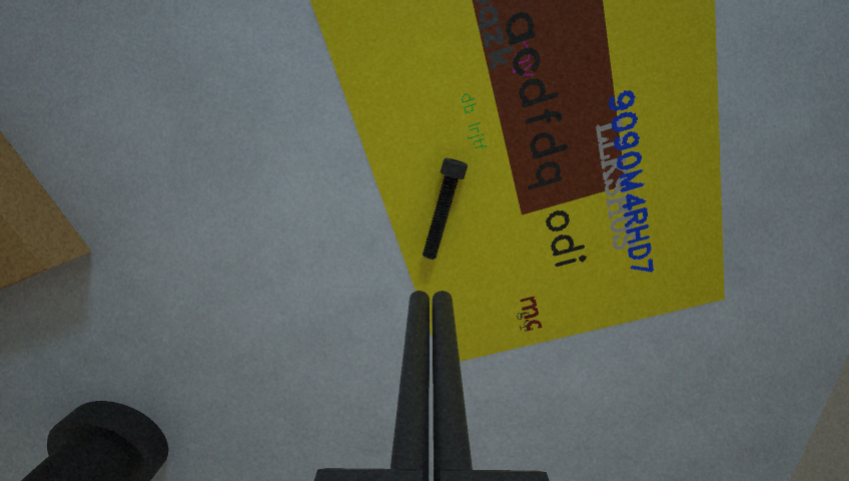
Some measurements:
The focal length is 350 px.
teleop check: sideways distance from claw to the bolt in inches?
Answer: right by 0.3 in
Follow the gripper's pointing line: does it get within 1 in of the spot at pixel (343, 262)? Write 1 for yes and 0 for no.
Answer: 0
Lateral shift needed to align the end effector with the spot at pixel (5, 294) in inches?
Answer: left by 12.8 in
Moving forward 8.6 in along where it's aimed, does the hand stay short of the bolt? Write 1 for yes and 0 for no.
Answer: 0
Is the gripper currently to the right of the spot at pixel (208, 210), so that it must move left? Write 1 for yes and 0 for no.
Answer: 1
Along the direction of approach, how far does the spot at pixel (343, 262) lie ahead of the tips in inches?
Answer: 4.7 in
